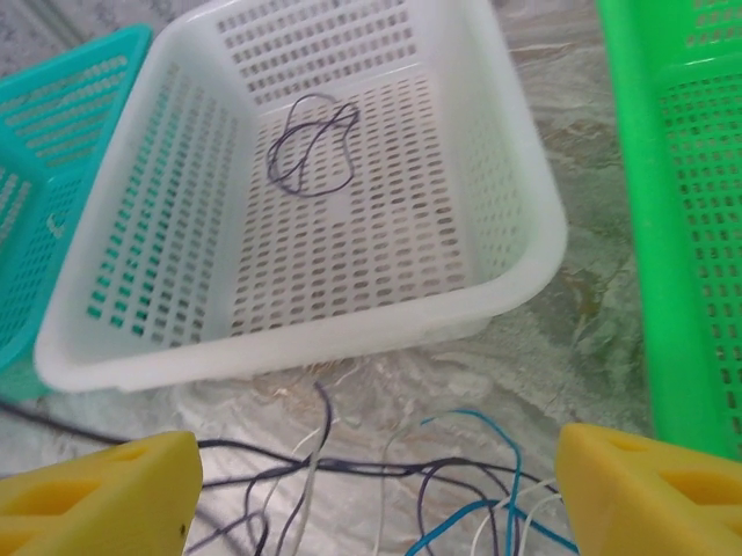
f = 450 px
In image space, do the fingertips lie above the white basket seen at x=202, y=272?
No.

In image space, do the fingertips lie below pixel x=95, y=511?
No.

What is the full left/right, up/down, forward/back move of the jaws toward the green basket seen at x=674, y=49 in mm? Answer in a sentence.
Travel 208 millimetres to the right, 83 millimetres up and 276 millimetres forward.

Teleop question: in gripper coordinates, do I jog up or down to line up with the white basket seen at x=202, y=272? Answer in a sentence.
In the end effector's frame, pointing straight at the white basket seen at x=202, y=272 requires the gripper to move down.

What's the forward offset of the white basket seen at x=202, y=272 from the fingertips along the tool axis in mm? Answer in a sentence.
The white basket seen at x=202, y=272 is 238 millimetres ahead.

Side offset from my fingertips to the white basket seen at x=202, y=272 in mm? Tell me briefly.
127 millimetres to the left, approximately.

